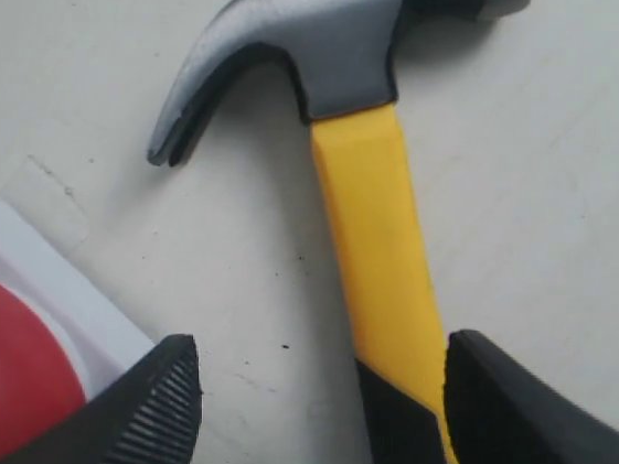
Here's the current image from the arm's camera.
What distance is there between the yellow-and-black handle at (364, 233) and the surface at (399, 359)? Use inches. 1.4 in
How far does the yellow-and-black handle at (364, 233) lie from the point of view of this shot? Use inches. 5.6 in
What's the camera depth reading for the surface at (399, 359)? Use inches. 5.8 in
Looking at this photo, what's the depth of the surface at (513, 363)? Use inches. 4.0 in
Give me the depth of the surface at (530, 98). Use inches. 6.1 in
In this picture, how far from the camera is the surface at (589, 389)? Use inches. 6.4 in
